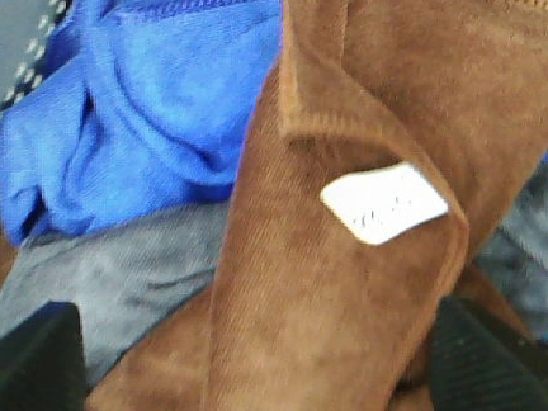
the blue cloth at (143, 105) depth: 23.5 cm.
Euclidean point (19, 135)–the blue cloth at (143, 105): 4.7 cm.
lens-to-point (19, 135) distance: 23.2 cm.
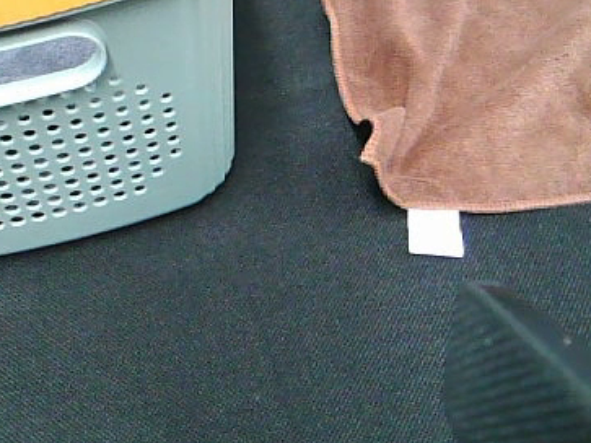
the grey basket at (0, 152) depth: 33.7 cm.
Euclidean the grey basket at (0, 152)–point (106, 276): 9.9 cm.
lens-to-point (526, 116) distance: 46.9 cm.
